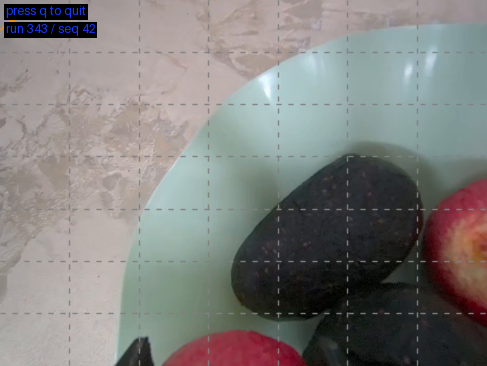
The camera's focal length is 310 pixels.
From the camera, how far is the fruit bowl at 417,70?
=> Roughly 0.131 meters from the viewpoint.
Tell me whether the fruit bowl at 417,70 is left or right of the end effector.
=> Hmm, right.
